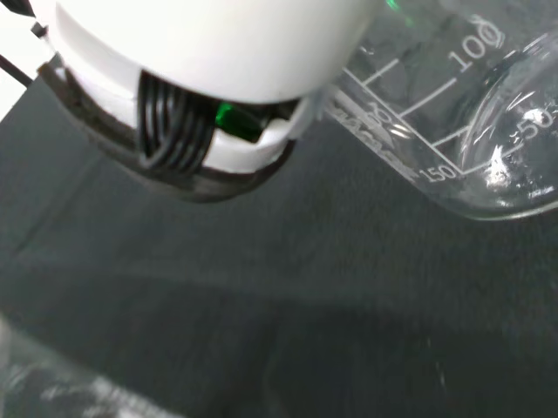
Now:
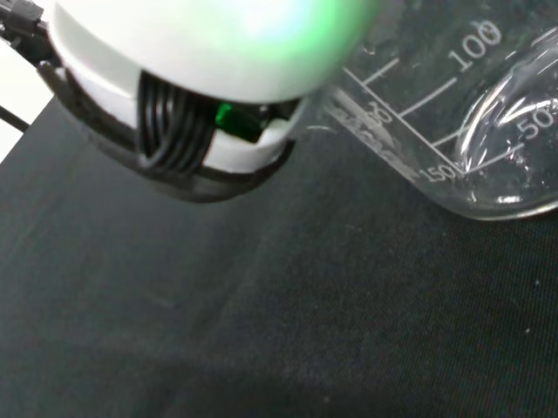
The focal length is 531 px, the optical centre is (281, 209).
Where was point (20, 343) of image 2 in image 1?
[103, 274]
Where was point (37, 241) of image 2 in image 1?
[92, 188]
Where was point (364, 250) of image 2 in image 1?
[432, 221]
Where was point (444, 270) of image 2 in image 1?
[495, 239]
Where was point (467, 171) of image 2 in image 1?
moved
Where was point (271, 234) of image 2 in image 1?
[348, 203]
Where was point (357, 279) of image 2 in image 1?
[428, 241]
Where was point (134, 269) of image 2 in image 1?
[216, 221]
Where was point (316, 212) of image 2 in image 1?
[388, 190]
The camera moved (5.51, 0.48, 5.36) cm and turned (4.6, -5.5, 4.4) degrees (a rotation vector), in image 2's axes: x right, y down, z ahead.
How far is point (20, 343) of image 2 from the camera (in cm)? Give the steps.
In image 1: (103, 274)
Lens distortion: small
Corrected for the turn = (103, 274) rotated by (-4.6, 5.5, -4.4) degrees = (163, 327)
Disparity in x = 163 - 20 = 143 px
Pixels from centre = 163 - 281 = -118 px
Depth = (focal length × move right - pixels from centre × move ahead) / disparity = (531 × 5.51 - (-118) × 5.36) / 143 = (2925.81 - (-632.48)) / 143 = 3558.29 / 143 = 24.9 cm
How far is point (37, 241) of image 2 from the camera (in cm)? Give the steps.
In image 1: (92, 188)
Lens distortion: small
Corrected for the turn = (92, 188) rotated by (-4.6, 5.5, -4.4) degrees = (148, 243)
Disparity in x = 148 - 37 = 111 px
Pixels from centre = 148 - 281 = -133 px
Depth = (focal length × move right - pixels from centre × move ahead) / disparity = (531 × 5.51 - (-133) × 5.36) / 111 = (2925.81 - (-712.88)) / 111 = 3638.69 / 111 = 32.8 cm
